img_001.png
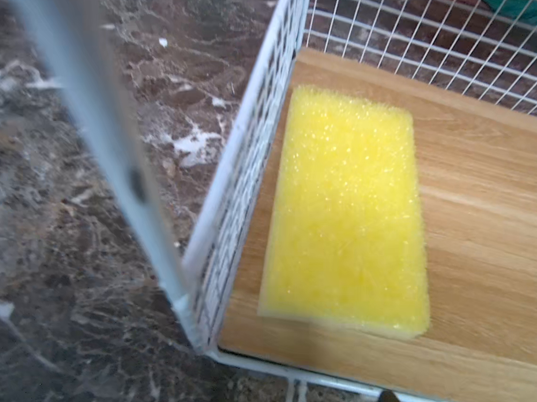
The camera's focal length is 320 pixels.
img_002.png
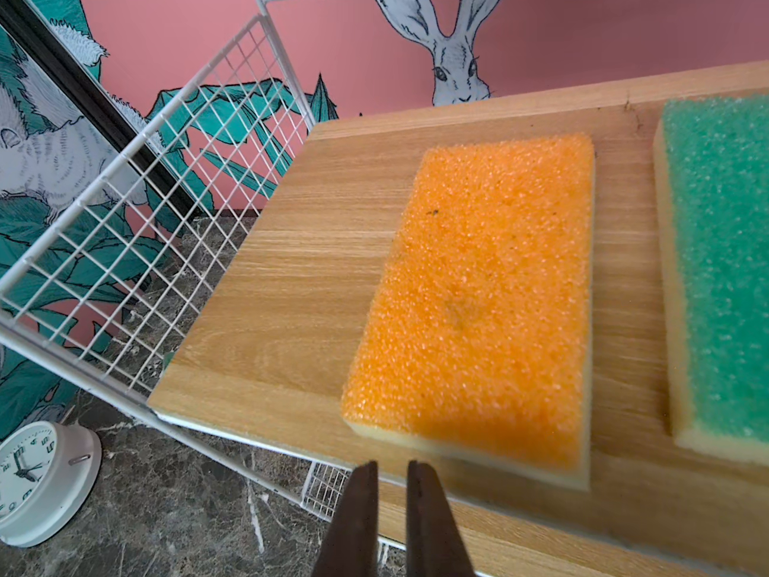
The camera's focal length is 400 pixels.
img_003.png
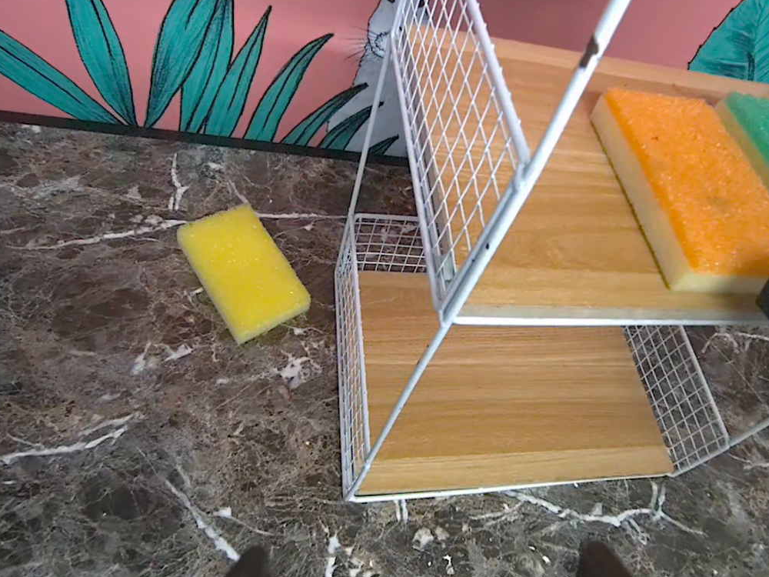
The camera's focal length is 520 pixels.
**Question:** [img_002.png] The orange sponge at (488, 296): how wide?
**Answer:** Approximately 0.067 meters

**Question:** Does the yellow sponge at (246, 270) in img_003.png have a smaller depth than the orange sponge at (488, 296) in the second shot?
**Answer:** No

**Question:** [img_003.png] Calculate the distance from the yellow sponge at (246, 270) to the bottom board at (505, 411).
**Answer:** Approximately 0.254 meters

